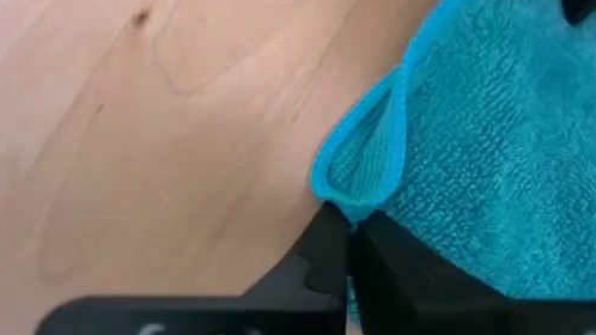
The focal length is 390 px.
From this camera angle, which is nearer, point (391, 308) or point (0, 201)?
point (391, 308)

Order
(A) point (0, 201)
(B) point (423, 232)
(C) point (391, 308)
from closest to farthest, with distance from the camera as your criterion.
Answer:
(C) point (391, 308) < (A) point (0, 201) < (B) point (423, 232)

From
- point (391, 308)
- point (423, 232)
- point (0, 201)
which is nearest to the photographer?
point (391, 308)

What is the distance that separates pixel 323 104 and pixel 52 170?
6.7 cm

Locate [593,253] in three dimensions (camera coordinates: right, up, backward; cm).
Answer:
(9.4, -2.7, -12.2)

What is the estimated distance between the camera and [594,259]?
0.401ft

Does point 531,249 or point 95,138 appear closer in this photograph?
point 95,138

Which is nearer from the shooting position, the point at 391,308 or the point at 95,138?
the point at 391,308

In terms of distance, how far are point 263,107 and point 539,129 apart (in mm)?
87

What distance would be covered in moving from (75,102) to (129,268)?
0.134 ft

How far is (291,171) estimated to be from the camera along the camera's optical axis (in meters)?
0.102

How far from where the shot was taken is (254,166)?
10.0 centimetres

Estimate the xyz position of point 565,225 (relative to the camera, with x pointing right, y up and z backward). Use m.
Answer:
(0.085, -0.018, -0.122)

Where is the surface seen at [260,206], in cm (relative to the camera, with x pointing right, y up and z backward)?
(-1.0, -1.0, -10.0)

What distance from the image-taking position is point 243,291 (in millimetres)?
99

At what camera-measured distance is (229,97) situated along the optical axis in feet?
0.321

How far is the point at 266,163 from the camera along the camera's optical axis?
0.100m

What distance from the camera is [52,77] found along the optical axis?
8.8cm

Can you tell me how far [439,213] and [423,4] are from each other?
6.1cm

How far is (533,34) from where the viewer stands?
11.9 cm

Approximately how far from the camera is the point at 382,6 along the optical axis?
0.353 ft

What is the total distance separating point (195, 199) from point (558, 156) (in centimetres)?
11.2
